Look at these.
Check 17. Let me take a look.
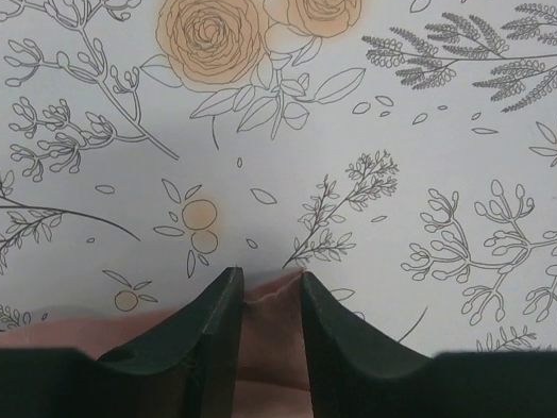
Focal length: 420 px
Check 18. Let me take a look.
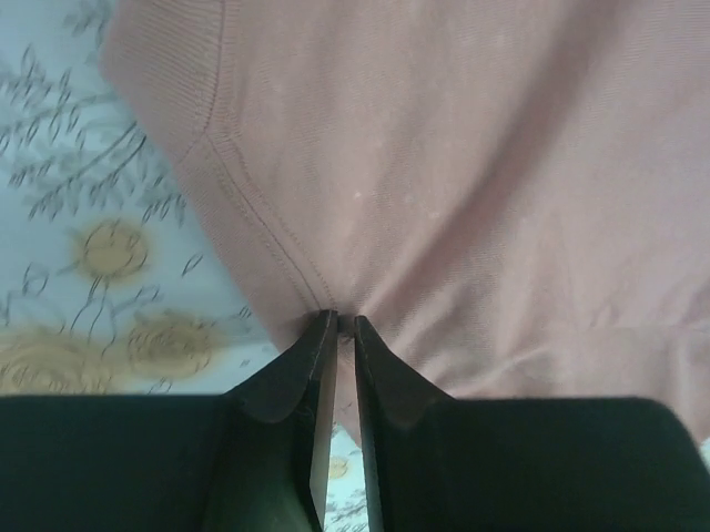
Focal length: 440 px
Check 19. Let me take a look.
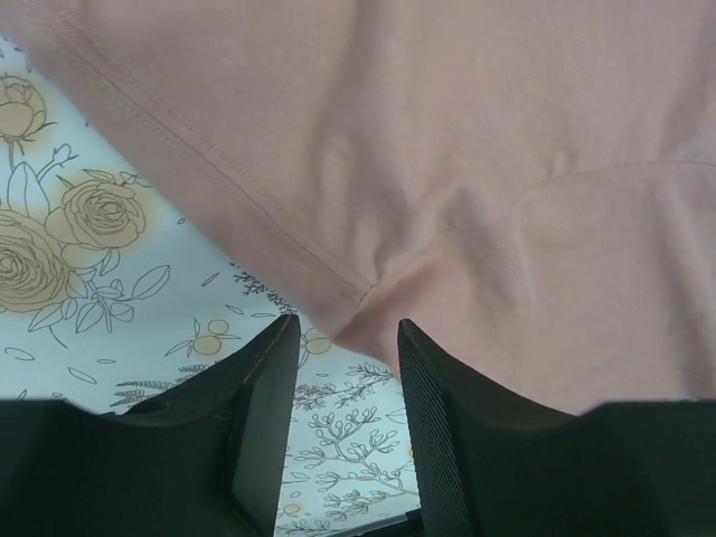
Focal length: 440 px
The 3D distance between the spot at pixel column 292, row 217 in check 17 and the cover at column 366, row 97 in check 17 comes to 5.0 cm.
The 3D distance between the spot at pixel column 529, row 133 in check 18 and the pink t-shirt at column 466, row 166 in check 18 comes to 2.2 cm.
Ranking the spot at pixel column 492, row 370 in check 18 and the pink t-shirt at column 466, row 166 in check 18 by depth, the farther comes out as the spot at pixel column 492, row 370 in check 18.
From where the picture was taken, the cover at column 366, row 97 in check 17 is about 15.1 cm away.
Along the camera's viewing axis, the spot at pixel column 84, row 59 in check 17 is 14.9 cm out.
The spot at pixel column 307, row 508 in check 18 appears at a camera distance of 8.3 cm.
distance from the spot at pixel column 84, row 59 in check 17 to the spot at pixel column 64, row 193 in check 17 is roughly 4.8 cm
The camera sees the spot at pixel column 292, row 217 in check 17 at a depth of 15.2 cm.
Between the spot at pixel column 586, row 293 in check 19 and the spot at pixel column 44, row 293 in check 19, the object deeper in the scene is the spot at pixel column 586, row 293 in check 19.
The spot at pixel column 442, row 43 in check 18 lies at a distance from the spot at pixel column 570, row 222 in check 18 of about 8.0 cm.
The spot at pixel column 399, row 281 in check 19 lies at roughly 18.1 cm from the camera.
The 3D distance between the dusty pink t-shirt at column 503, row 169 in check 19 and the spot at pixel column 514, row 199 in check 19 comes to 1.4 cm.
